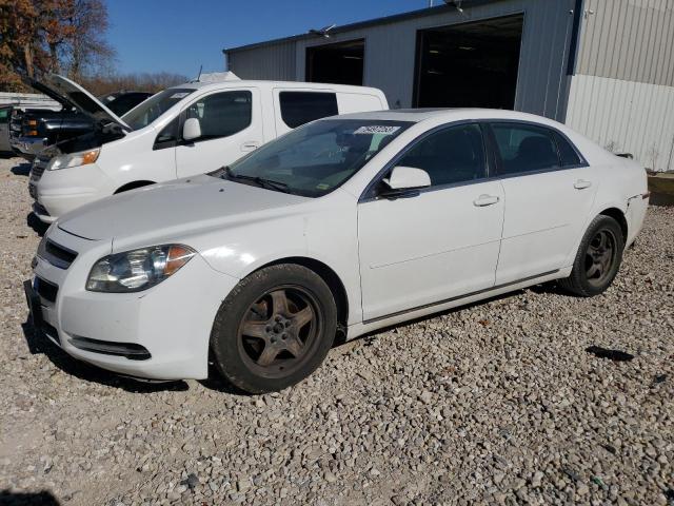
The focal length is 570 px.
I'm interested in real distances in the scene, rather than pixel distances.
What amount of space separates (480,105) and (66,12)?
25718mm

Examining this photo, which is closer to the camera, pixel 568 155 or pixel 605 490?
pixel 605 490

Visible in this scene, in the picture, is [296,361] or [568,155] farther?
[568,155]

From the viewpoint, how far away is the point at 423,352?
148 inches

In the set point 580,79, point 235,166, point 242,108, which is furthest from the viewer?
point 580,79

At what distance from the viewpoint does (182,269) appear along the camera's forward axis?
283 cm

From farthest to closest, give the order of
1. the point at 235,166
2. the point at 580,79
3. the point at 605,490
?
the point at 580,79 > the point at 235,166 > the point at 605,490

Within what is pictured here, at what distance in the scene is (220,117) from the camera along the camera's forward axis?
6801mm

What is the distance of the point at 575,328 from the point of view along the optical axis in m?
4.22

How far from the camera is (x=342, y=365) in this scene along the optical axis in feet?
11.8

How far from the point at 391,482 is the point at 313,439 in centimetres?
48

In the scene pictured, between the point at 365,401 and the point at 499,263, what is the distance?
1.54 m

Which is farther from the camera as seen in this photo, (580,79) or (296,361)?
(580,79)

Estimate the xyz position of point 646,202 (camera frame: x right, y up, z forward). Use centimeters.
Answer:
(282, 46, 516)

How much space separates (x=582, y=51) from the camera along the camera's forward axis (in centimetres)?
1159

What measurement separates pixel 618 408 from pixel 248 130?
5.19 metres

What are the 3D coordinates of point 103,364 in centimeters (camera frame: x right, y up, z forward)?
(-120, -57, 290)

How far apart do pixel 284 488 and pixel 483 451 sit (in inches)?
38.2

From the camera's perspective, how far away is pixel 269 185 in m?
3.69

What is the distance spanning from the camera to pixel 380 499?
2.40 metres

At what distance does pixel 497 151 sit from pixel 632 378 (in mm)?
1766

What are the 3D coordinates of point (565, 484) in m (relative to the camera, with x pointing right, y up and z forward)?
(1.00, -1.02, 2.49)

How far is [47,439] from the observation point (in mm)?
2783
